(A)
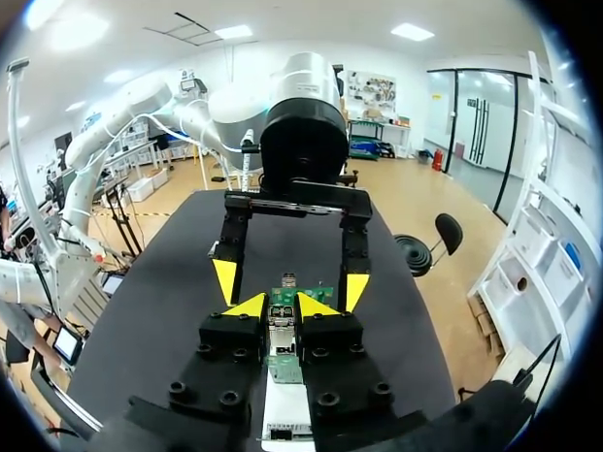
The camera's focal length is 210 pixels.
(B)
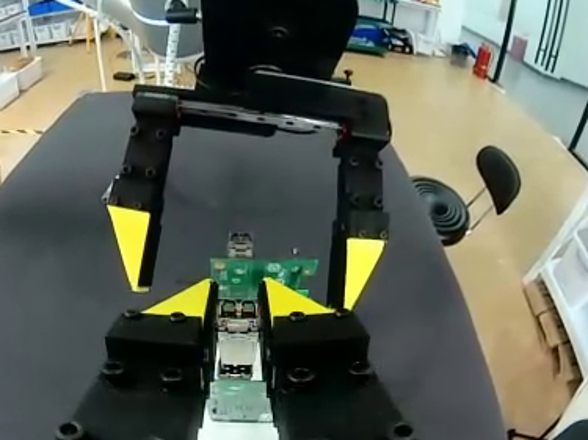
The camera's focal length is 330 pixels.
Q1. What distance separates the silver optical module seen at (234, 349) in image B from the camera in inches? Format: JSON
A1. {"value_in": 4.8}

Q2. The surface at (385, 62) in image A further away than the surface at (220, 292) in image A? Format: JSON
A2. {"value": true}

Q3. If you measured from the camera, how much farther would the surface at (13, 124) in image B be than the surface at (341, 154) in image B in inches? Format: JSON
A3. {"value_in": 65.0}

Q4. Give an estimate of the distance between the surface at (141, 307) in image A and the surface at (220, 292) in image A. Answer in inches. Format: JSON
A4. {"value_in": 7.3}

